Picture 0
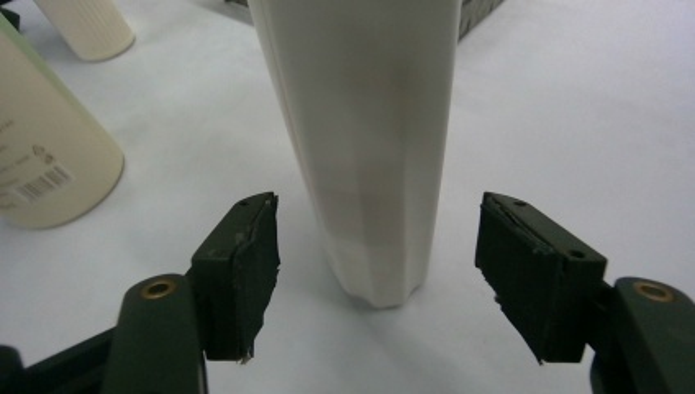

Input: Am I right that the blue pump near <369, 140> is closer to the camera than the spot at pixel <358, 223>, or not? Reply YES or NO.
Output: YES.
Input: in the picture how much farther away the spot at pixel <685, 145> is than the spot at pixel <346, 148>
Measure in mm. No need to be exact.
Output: About 112 millimeters.
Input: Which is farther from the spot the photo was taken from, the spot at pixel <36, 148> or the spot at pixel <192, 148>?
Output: The spot at pixel <192, 148>.
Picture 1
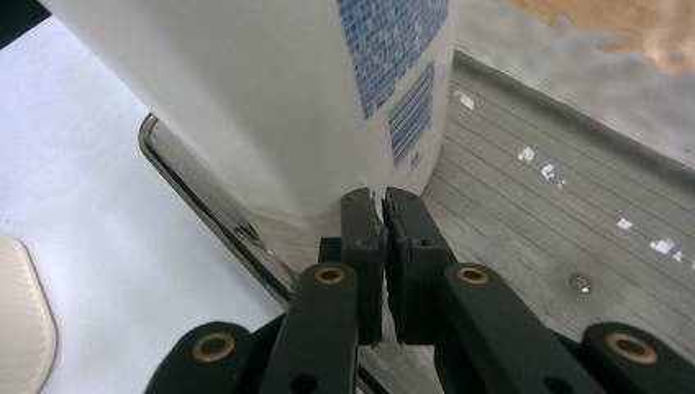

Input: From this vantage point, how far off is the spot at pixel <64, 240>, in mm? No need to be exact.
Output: About 187 millimeters.
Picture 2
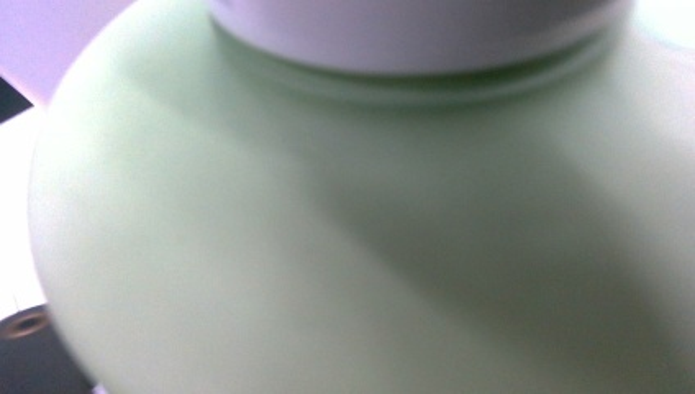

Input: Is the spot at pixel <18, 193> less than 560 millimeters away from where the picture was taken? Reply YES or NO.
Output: YES.
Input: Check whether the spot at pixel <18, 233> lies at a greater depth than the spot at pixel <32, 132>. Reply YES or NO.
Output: NO.
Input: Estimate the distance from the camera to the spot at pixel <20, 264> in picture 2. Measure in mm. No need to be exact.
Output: About 240 millimeters.
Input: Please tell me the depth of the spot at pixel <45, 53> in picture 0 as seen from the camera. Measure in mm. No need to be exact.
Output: About 360 millimeters.
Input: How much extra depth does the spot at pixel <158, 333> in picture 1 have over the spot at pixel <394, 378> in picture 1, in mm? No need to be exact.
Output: About 27 millimeters.
